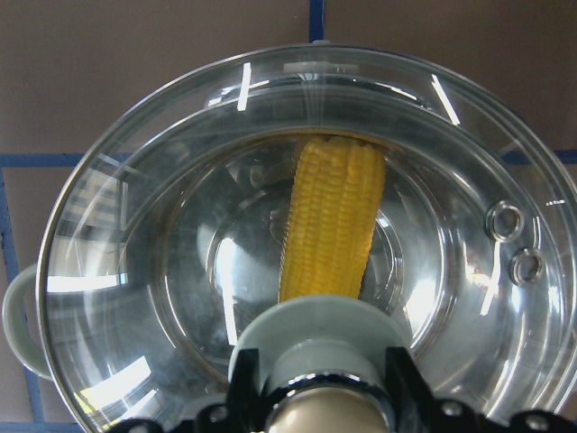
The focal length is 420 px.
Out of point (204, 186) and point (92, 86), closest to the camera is point (204, 186).
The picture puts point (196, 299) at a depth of 27.5cm.
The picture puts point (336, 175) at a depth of 21.7cm.
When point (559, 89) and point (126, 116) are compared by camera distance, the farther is point (559, 89).
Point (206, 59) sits 29.4cm from the camera.
